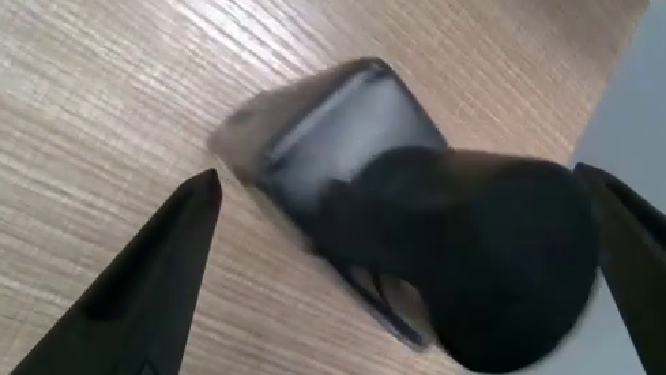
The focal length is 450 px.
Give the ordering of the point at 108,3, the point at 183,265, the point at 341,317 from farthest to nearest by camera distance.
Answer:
the point at 341,317
the point at 108,3
the point at 183,265

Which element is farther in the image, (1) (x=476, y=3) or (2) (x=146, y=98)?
(1) (x=476, y=3)

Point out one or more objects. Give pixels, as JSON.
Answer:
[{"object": "round black cap", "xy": [496, 274]}]

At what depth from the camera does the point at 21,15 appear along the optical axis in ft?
0.493

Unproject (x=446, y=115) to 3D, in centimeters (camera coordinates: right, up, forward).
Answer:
(5.4, 3.4, 21.1)

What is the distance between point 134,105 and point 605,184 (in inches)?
5.99

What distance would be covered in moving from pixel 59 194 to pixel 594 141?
1.410m

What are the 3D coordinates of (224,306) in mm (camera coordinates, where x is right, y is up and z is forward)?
(-44, -49, 185)

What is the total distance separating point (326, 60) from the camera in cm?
18.8

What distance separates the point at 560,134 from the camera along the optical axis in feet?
0.786

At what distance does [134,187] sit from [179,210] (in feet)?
0.240

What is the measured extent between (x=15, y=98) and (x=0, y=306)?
7.0 centimetres

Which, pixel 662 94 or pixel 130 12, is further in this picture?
pixel 662 94

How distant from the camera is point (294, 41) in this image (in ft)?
0.601

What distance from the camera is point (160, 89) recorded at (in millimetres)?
167

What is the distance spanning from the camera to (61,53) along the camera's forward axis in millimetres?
155

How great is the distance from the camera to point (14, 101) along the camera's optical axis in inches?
5.98

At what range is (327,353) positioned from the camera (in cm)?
20.6
